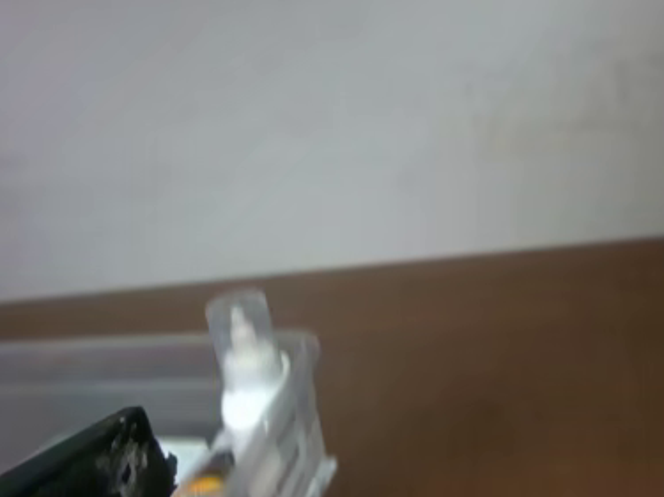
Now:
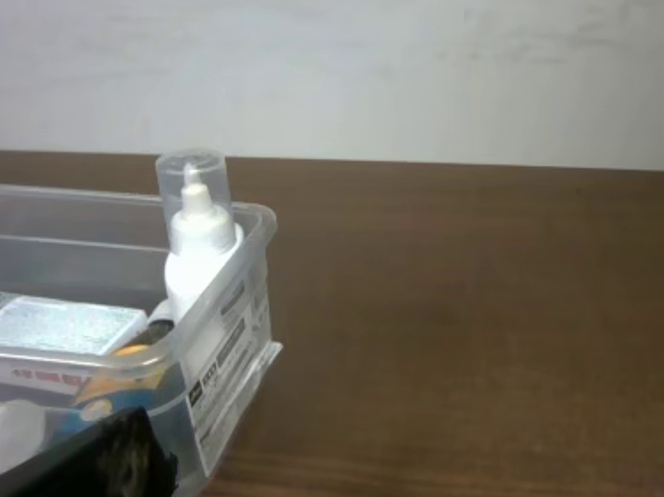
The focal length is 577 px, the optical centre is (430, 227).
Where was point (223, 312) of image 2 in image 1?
[279, 442]
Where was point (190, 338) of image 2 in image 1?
[250, 473]
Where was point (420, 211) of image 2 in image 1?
[456, 307]
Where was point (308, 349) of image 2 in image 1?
[363, 461]
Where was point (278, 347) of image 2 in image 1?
[333, 465]
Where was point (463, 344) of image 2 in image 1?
[511, 440]
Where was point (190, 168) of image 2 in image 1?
[236, 313]
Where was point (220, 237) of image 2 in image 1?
[268, 370]
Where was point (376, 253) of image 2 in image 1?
[418, 356]
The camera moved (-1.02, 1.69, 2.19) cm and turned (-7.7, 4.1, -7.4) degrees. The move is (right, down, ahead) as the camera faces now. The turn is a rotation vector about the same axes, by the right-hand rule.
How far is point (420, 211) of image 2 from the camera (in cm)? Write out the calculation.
Same point in image 1: (456, 307)
Lens distortion: small
Without the rotation = (456, 307) rotated by (7.7, -4.1, 7.4) degrees = (409, 229)
Disparity in y = 229 − 211 = 18 px
Pixels from centre = 229 − 227 = 2 px
Depth = (focal length × move down − pixels from centre × move ahead) ÷ disparity = (577 × 1.69 − 2 × 2.19) ÷ 18 = (975.13 − 4.38) ÷ 18 = 970.75 ÷ 18 = 53.9 cm
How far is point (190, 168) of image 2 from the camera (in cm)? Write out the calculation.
Same point in image 1: (236, 313)
Lens distortion: small
Without the rotation = (236, 313) rotated by (7.7, -4.1, 7.4) degrees = (186, 207)
Disparity in y = 207 − 168 = 39 px
Pixels from centre = 207 − 227 = -20 px
Depth = (focal length × move down − pixels from centre × move ahead) ÷ disparity = (577 × 1.69 − (-20) × 2.19) ÷ 39 = (975.13 − (-43.8)) ÷ 39 = 1018.93 ÷ 39 = 26.1 cm
